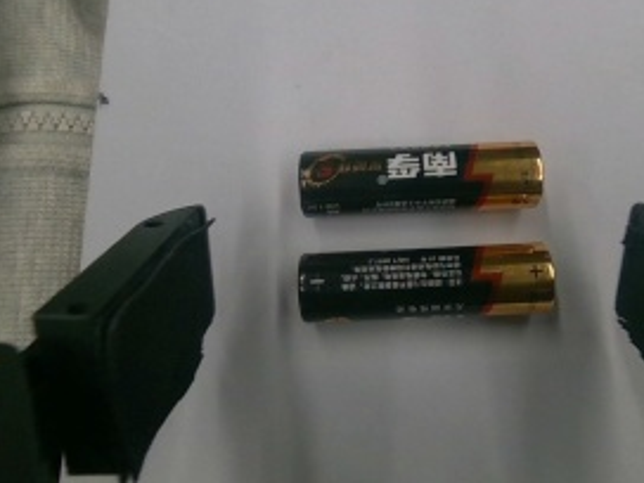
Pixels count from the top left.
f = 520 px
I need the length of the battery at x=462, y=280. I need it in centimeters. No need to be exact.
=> 5 centimeters
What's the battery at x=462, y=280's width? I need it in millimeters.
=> 13 millimeters
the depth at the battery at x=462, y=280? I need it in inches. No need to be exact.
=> 4 inches
